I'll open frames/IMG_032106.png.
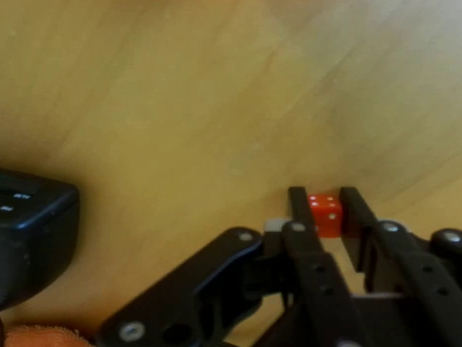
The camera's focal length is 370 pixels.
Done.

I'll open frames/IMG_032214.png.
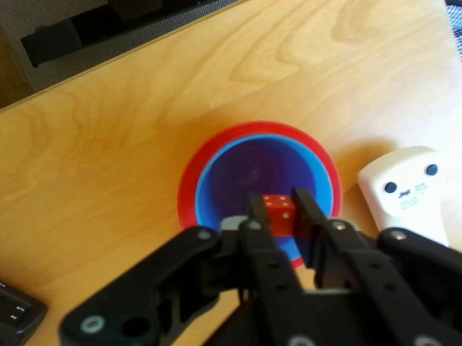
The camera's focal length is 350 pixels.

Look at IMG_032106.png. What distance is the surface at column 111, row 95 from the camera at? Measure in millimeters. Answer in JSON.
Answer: {"result_mm": 166}
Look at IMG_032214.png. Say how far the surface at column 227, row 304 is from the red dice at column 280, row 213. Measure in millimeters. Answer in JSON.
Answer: {"result_mm": 193}
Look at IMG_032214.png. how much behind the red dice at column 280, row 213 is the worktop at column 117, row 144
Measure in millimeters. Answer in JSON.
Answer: {"result_mm": 124}
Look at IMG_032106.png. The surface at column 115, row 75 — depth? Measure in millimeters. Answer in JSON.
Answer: {"result_mm": 162}
